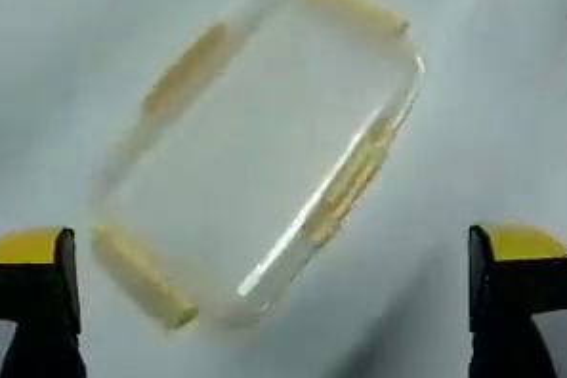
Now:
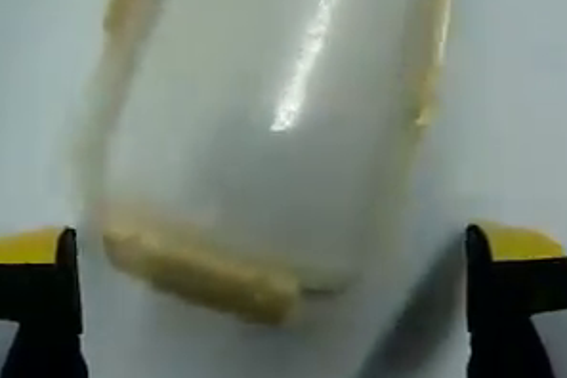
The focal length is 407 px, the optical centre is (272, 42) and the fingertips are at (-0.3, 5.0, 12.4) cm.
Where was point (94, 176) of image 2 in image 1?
[100, 198]
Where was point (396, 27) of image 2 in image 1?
[335, 174]
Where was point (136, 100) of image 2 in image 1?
[144, 165]
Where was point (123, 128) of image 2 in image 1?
[131, 178]
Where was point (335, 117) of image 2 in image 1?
[271, 220]
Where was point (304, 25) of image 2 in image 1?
[276, 159]
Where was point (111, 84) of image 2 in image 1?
[130, 148]
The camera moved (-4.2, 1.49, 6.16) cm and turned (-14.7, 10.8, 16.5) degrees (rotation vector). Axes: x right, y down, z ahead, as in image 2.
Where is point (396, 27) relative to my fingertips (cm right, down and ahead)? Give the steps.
Match in image 1: (335, 174)
Lens distortion: small
With the camera's turn undone = (335, 174) rotated by (14.7, -10.8, -16.5) degrees = (276, 54)
Shift in x = 276 - 396 = -120 px
Pixels from centre = 276 - 272 = 4 px
Depth = (focal length * move right - pixels from centre * move ahead) / shift = (407 * (-4.2) - 4 * 6.16) / (-120) = (-1709.4 - 24.64) / (-120) = -1734.04 / (-120) = 14.5 cm
Right of the camera = (x - centre x) * depth / focal length = (396 - 272) * 14.5 / 407 = 4.4 cm
Down from the camera = (y - centre y) * depth / focal length = (27 - 42) * 14.5 / 407 = -0.5 cm
From the fingertips = (right, down, depth) - fingertips = (4.4, -0.5, 14.5) - (-0.3, 5.0, 12.4) = (4.7, -5.5, 2.1) cm
Between the fingers? no
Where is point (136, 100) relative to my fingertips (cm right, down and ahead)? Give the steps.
Match in image 1: (144, 165)
Lens distortion: noticeable, but triangulation still works here
With the camera's turn undone = (144, 165) rotated by (14.7, -10.8, -16.5) degrees = (91, 105)
Shift in x = 91 - 136 = -45 px
Pixels from centre = 91 - 272 = -181 px
Depth = (focal length * move right - pixels from centre * move ahead) / shift = (407 * (-4.2) - (-181) * 6.16) / (-45) = (-1709.4 - (-1114.96)) / (-45) = -594.44 / (-45) = 13.2 cm
Right of the camera ≈ -4.7 cm
Down from the camera ≈ 2.0 cm
From the fingertips = (right, down, depth) - fingertips = (-4.7, 2.0, 13.2) - (-0.3, 5.0, 12.4) = (-4.4, -3.0, 0.8) cm
Between the fingers? no
